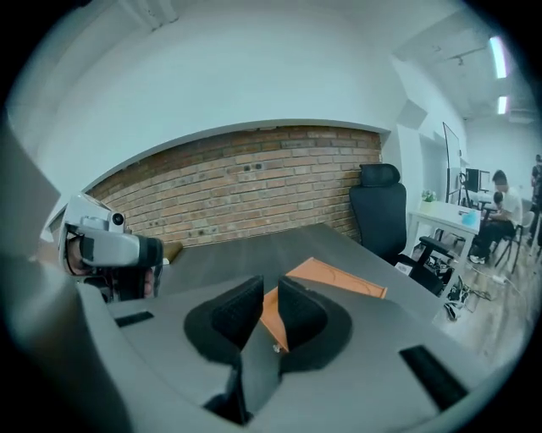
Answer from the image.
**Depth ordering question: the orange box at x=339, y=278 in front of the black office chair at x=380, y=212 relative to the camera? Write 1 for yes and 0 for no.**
1

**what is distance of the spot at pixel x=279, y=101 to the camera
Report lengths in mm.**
548 mm.

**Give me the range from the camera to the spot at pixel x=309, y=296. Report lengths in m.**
0.067 m.

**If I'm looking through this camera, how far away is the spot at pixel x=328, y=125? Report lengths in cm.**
67.7 cm.

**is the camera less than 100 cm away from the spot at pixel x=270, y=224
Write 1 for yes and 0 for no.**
1

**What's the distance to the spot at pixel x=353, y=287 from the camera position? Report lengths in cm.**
26.4 cm.

